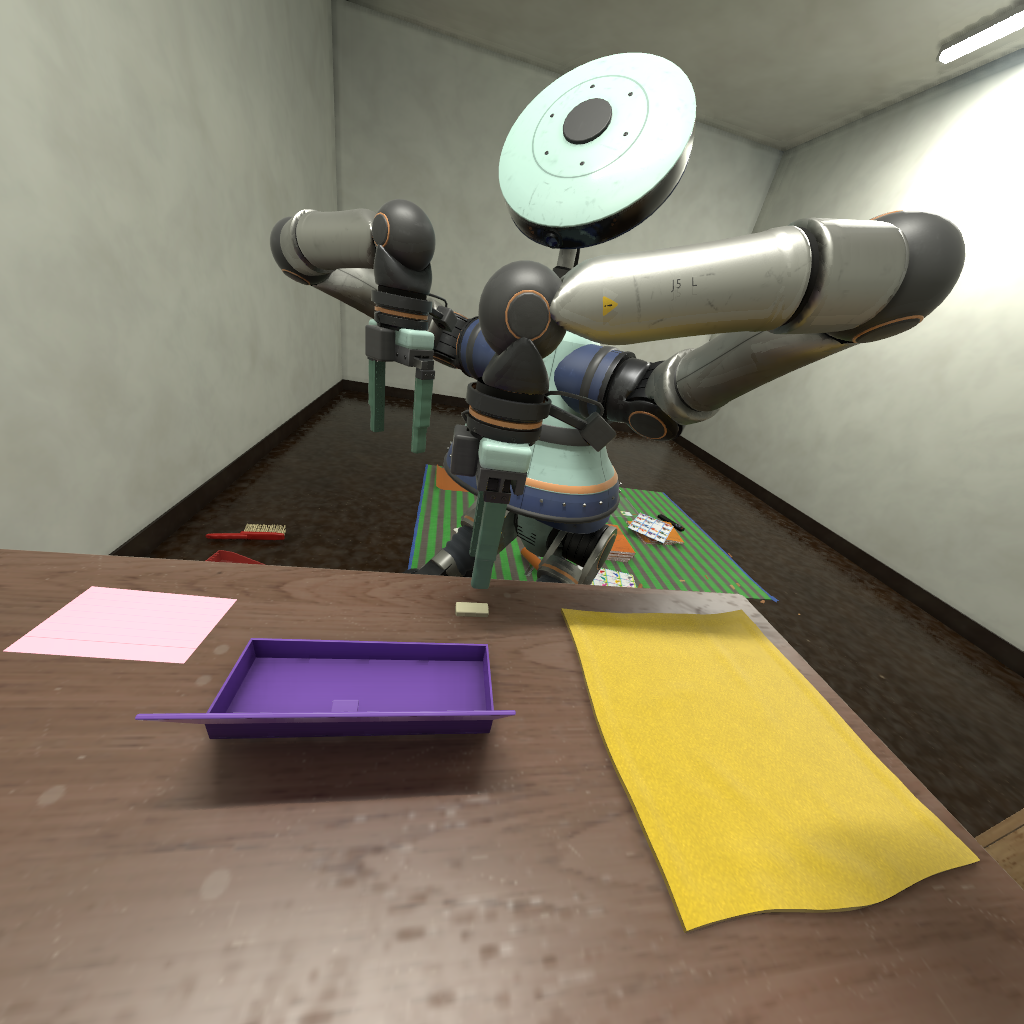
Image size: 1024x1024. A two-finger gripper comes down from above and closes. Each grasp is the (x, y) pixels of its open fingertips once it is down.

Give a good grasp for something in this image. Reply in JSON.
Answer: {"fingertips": [[360, 676], [371, 634]]}

